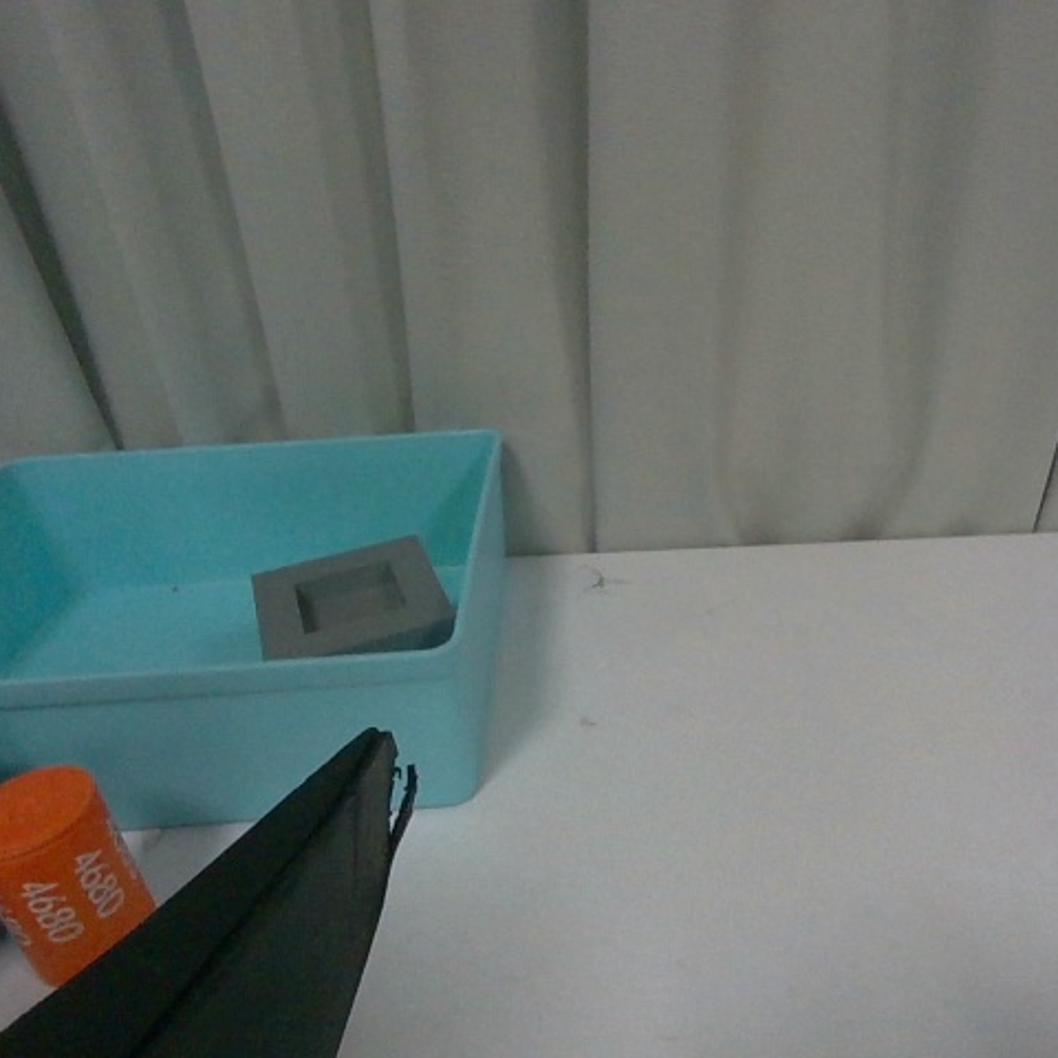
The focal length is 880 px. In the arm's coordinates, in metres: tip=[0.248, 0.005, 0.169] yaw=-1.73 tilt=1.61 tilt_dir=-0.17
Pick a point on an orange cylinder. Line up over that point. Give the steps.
Orange cylinder: pixel (49, 871)
Where the gripper would land: below the picture
Gap right in the picture ≈ -0.233 m
Gap up in the picture ≈ 0.149 m
Picture right, in the arm's axes = (cos(yaw), sin(yaw)) = (cos(-1.73), sin(-1.73)) = (-0.159, -0.987)
Picture up, in the arm's axes = (-sin(yaw), cos(yaw)) = (0.987, -0.159)
Move = gap right × picture right + gap up × picture up = -0.233 × (-0.159, -0.987) + 0.149 × (0.987, -0.159) = (0.184, 0.206) m
Target = tip + move = (0.248, 0.005) + (0.184, 0.206) = (0.432, 0.211) m
Distance to move = √(0.184² + 0.206²) = 0.276 m
Already lined up (within 0.02 m)? 0.276 ≥ 0.02, so no
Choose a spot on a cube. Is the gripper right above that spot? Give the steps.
Cube: pixel (353, 602)
Where the gripper would land: below the picture
Gap right in the picture ≈ -0.166 m
Gap up in the picture ≈ 0.314 m
Picture right, in the arm's axes = (cos(yaw), sin(yaw)) = (cos(-1.73), sin(-1.73)) = (-0.159, -0.987)
Picture up, in the arm's axes = (-sin(yaw), cos(yaw)) = (0.987, -0.159)
Move = gap right × picture right + gap up × picture up = -0.166 × (-0.159, -0.987) + 0.314 × (0.987, -0.159) = (0.336, 0.114) m
Target = tip + move = (0.248, 0.005) + (0.336, 0.114) = (0.584, 0.119) m
Distance to move = √(0.336² + 0.114²) = 0.355 m
Lined up (within 0.02 m)? 0.355 ≥ 0.02, so no
